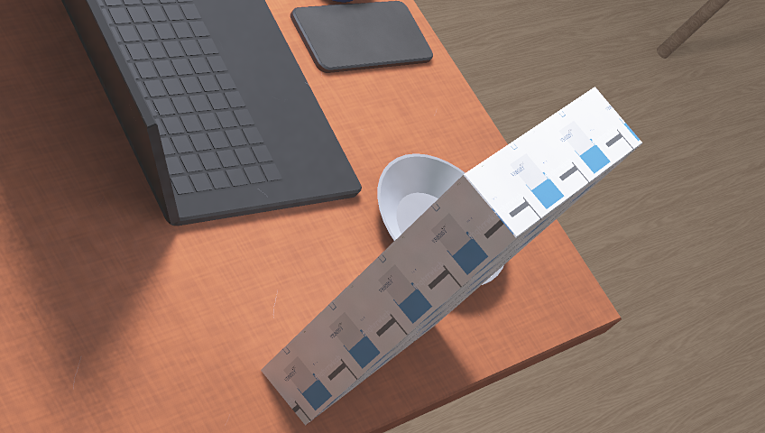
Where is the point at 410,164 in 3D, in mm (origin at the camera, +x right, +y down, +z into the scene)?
(26, -47, 1582)

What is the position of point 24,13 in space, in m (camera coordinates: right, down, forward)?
(-0.298, -0.170, 1.448)

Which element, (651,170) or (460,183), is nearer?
(460,183)

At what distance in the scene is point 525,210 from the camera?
1.201 metres

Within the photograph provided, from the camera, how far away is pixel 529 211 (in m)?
1.202

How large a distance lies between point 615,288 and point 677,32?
26.65 inches

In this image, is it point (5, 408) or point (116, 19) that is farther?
point (116, 19)

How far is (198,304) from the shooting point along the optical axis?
1.380 m

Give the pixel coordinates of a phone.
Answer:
[361, 36]

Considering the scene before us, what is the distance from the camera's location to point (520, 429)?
2695 mm

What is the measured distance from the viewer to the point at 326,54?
1.616 metres

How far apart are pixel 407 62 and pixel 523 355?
1.043 feet

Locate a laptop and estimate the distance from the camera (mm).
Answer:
(213,106), 1491 mm

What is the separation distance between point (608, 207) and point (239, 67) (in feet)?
5.497

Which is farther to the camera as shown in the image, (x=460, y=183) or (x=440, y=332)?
(x=440, y=332)

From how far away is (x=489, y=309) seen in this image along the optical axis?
156.2 cm

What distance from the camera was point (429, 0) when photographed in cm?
316.3

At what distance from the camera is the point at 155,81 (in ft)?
4.820

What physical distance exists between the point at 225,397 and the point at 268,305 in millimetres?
105
